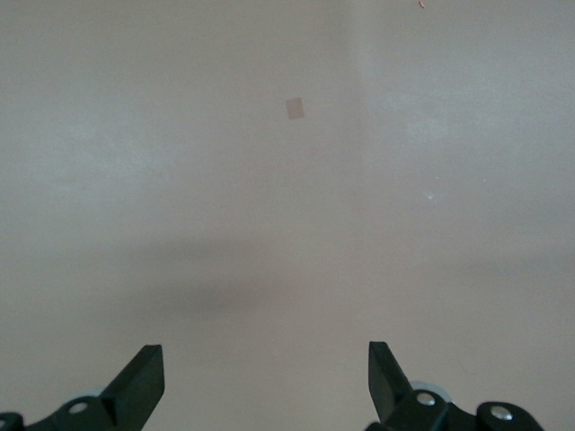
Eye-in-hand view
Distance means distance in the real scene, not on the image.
the spot at pixel (x=474, y=347) → the spot at pixel (x=202, y=360) length - 0.451 metres
estimated 3D distance, the spot at pixel (x=79, y=319) to the spot at pixel (x=233, y=376) - 0.283 metres
distant one of the spot at pixel (x=433, y=224), the spot at pixel (x=474, y=416) - The spot at pixel (x=433, y=224)
depth of the spot at pixel (x=202, y=360) - 0.592 metres
range to the spot at pixel (x=233, y=376) - 0.593 metres
Euclidean the spot at pixel (x=474, y=416)–the spot at pixel (x=433, y=224) - 0.468 metres
depth to the spot at pixel (x=411, y=109) - 0.514 metres
